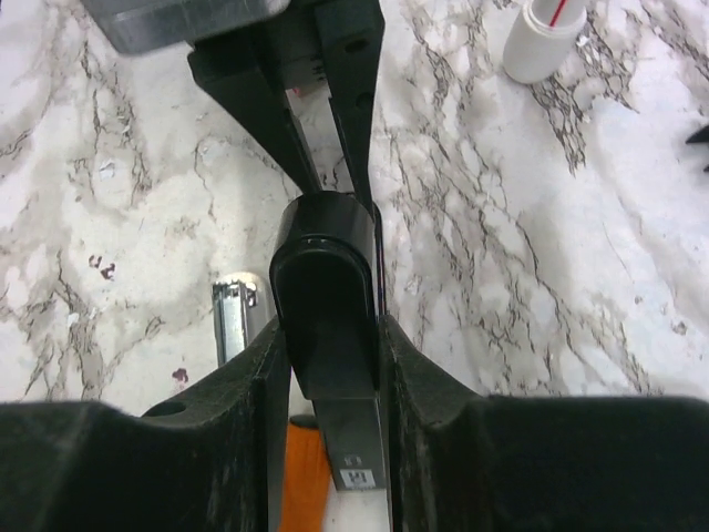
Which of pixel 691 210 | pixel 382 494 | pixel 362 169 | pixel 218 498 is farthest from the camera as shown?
pixel 691 210

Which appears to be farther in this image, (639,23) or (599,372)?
(639,23)

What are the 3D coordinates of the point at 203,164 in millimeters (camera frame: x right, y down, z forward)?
(-97, -66, 273)

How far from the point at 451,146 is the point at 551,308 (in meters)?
0.11

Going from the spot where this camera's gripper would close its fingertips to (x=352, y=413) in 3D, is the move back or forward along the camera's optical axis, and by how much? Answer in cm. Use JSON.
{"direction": "forward", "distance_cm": 3.1}

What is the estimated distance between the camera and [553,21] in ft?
0.71

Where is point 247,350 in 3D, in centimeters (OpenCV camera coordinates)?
(-2.7, 2.0, 10.8)

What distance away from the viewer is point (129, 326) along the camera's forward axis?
25.3cm

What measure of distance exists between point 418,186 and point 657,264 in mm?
142

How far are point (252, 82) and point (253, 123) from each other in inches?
0.95

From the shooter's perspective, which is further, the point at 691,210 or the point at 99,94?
the point at 99,94

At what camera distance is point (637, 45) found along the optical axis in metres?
0.27

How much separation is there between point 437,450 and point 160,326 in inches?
9.45

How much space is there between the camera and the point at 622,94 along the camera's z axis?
265 mm

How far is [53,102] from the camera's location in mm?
290

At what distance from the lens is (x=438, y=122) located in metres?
0.27

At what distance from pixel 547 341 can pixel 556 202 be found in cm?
8.2

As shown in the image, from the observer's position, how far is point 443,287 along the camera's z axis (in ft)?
0.81

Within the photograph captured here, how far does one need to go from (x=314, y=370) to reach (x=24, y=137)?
0.28m

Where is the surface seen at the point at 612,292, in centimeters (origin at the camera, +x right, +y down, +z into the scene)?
(14.2, 1.3, 24.0)

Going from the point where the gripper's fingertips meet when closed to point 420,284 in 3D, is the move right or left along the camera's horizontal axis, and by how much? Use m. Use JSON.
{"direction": "right", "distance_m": 0.041}

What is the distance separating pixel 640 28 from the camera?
0.27m

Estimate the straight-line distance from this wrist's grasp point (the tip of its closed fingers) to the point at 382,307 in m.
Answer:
0.10

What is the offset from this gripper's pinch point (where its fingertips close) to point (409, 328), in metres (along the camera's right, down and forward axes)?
(0.034, 0.014, 0.094)

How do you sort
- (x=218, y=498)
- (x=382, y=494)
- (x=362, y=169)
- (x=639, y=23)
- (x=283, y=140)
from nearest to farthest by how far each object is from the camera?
1. (x=218, y=498)
2. (x=283, y=140)
3. (x=362, y=169)
4. (x=382, y=494)
5. (x=639, y=23)

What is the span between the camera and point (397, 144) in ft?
0.88

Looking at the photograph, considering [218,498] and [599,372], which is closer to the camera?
[218,498]
